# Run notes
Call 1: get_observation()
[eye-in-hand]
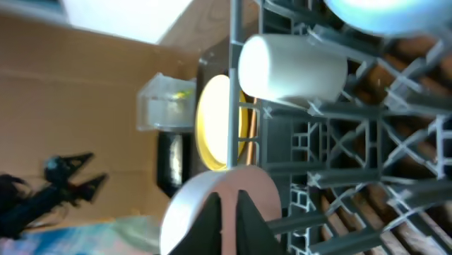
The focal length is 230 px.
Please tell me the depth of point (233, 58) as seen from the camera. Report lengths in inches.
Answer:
10.1 inches
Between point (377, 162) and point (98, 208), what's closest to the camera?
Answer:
point (377, 162)
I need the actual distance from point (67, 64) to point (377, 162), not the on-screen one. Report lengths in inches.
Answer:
44.0 inches
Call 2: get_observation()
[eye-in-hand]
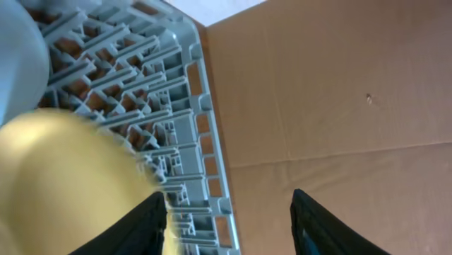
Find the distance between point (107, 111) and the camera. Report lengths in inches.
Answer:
12.8 inches
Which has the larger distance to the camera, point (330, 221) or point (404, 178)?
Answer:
point (404, 178)
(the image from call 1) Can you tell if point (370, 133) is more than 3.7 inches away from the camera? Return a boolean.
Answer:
true
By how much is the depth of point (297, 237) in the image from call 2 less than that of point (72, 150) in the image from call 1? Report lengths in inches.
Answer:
34.3 inches
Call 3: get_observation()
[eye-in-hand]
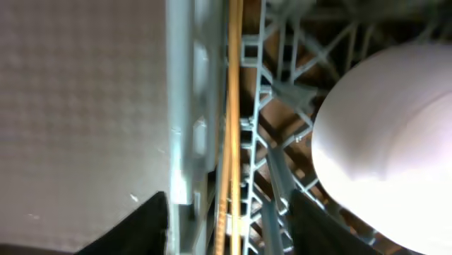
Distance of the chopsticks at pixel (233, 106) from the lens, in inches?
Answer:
6.6 inches
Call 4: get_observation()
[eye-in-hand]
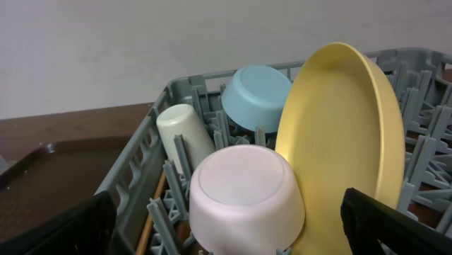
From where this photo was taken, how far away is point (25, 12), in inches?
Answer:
21.8 inches
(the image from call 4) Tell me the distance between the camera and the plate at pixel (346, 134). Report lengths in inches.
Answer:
7.3 inches
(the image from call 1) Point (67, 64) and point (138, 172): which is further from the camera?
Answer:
point (138, 172)
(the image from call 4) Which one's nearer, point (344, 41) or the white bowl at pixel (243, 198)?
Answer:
the white bowl at pixel (243, 198)
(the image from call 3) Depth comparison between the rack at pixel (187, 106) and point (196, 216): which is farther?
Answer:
point (196, 216)
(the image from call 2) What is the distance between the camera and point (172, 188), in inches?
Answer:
16.1 inches
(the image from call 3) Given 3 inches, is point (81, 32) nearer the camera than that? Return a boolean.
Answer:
false
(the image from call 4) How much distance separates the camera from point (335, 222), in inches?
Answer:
7.1 inches
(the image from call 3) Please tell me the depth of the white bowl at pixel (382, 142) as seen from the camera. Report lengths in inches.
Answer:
4.1 inches
